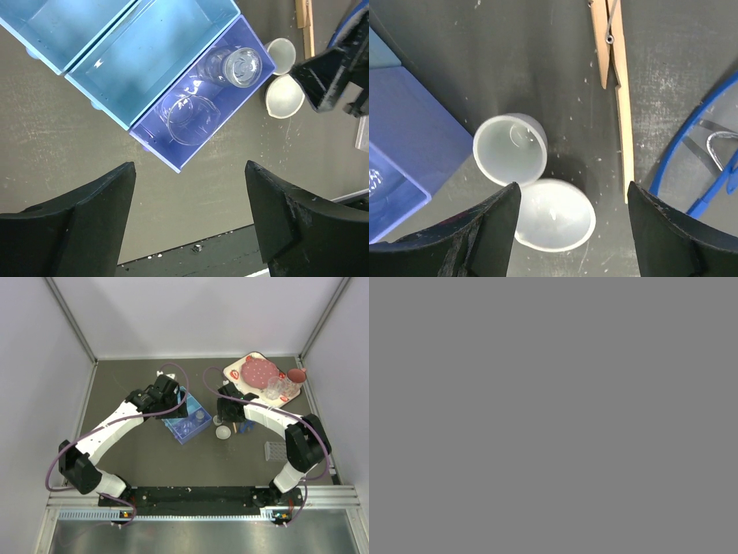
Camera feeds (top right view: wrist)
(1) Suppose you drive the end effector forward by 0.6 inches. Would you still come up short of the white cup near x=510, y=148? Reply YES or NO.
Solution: YES
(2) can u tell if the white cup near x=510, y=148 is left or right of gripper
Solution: Hmm, left.
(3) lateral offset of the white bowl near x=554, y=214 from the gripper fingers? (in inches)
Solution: Should be 0.6 inches to the left.
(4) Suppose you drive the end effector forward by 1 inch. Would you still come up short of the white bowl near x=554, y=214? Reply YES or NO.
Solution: NO
